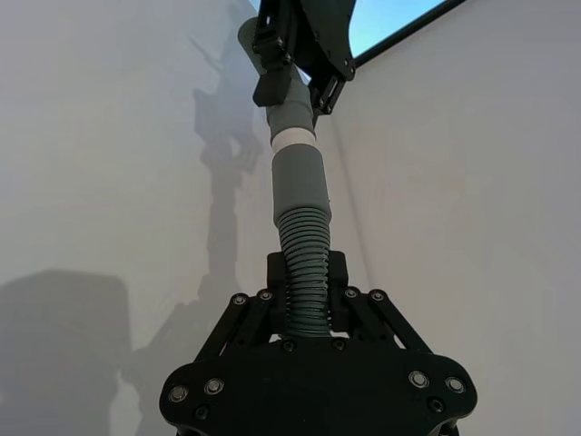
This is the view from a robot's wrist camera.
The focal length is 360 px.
Please determine whether the spot at <379, 264> is closer to the camera than the spot at <305, 200>. Reply YES or NO.
=> NO
Check which of the spot at <453, 213> and the spot at <329, 22> is farther from the camera.
=> The spot at <453, 213> is more distant.
Okay, the spot at <451, 27> versus the spot at <54, 64>: which one's closer to the camera?
=> The spot at <54, 64> is nearer the lens.
Need depth of the spot at <420, 116> from the camera. Measure in cm.
=> 69.7 centimeters or so.
need distance the spot at <451, 27> to the spot at <329, 22>
Measure in cm.
=> 61.7 centimeters
